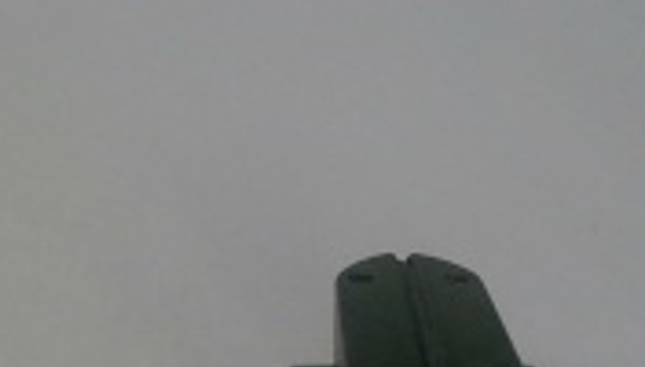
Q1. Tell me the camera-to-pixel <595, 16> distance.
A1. 27.6 centimetres.

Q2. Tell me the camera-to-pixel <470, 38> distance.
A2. 26.3 centimetres.

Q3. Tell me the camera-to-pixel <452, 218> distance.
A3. 21.4 centimetres.

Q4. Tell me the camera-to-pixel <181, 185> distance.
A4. 21.4 centimetres.

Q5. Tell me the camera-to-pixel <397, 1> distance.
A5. 27.3 centimetres.

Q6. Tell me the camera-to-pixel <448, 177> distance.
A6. 22.3 centimetres.

